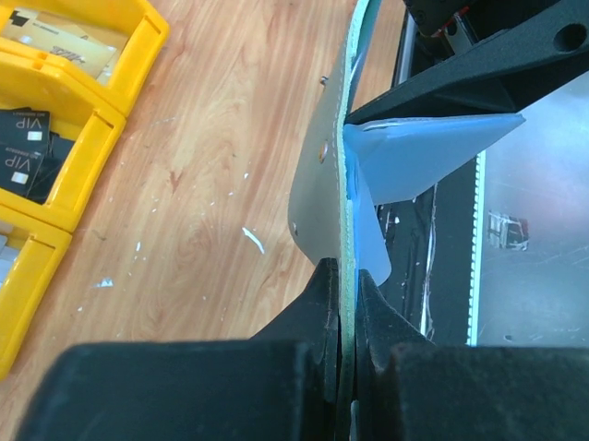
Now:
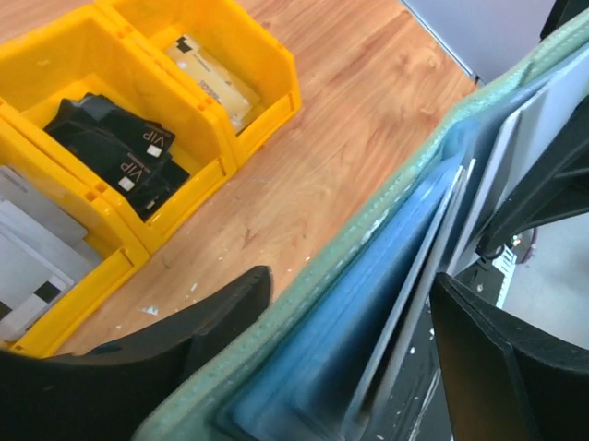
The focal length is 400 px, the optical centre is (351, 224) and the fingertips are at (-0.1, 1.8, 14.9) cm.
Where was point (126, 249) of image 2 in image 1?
[35, 234]
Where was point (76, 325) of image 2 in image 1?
[23, 321]
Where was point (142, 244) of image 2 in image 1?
[52, 225]
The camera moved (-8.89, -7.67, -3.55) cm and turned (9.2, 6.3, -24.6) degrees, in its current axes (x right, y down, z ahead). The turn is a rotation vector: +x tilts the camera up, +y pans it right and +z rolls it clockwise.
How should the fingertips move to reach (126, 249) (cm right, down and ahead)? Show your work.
Same point in image 1: (35, 234)
Lens distortion: small
Corrected for the turn = (35, 234) rotated by (-9.2, -6.3, 24.6) degrees = (-25, 146)
Disparity in x = -25 - 126 = -151 px
Pixels from centre = -25 - 351 = -376 px
Depth = (focal length * move right - pixels from centre * move ahead) / disparity = (400 * (-8.89) - (-376) * (-3.55)) / (-151) = (-3556 - 1334.8) / (-151) = -4890.8 / (-151) = 32.4 cm
Right of the camera: about -18.4 cm
Down from the camera: about 2.0 cm
From the fingertips = (right, down, depth) - fingertips = (-18.4, 2.0, 32.4) - (-0.1, 1.8, 14.9) = (-18.3, 0.2, 17.5) cm
Between the fingers? no
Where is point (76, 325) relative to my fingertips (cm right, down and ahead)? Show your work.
Same point in image 1: (23, 321)
Lens distortion: small
Corrected for the turn = (23, 321) rotated by (-9.2, -6.3, 24.6) degrees = (-94, 225)
Disparity in x = -94 - 76 = -170 px
Pixels from centre = -94 - 351 = -445 px
Depth = (focal length * move right - pixels from centre * move ahead) / disparity = (400 * (-8.89) - (-445) * (-3.55)) / (-170) = (-3556 - 1579.75) / (-170) = -5135.75 / (-170) = 30.2 cm
Right of the camera: about -21.1 cm
Down from the camera: about 7.7 cm
From the fingertips = (right, down, depth) - fingertips = (-21.1, 7.7, 30.2) - (-0.1, 1.8, 14.9) = (-21.0, 5.9, 15.3) cm
Between the fingers? no
